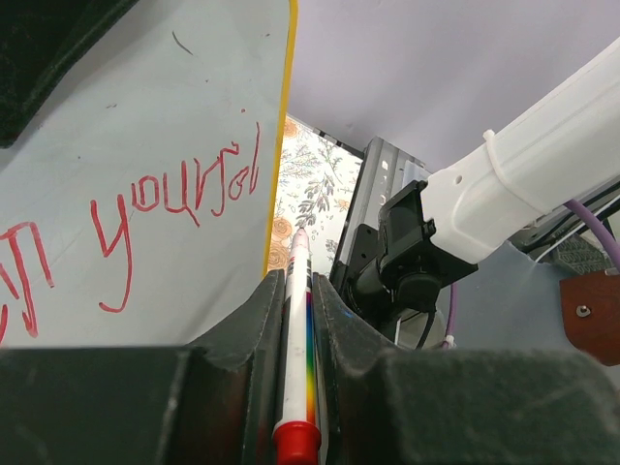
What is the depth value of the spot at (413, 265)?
30.4 centimetres

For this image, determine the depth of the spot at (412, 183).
32.1 centimetres

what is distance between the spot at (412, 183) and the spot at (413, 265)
7.0 centimetres

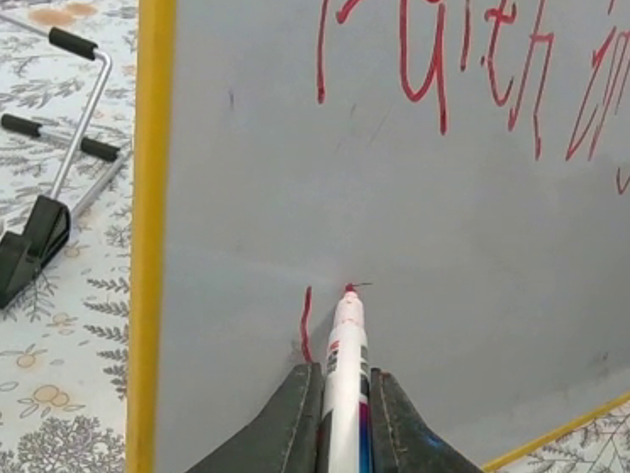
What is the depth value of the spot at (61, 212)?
38.3 centimetres

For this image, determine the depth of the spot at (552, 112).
23.9 centimetres

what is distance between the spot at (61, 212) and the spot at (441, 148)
25.3 centimetres

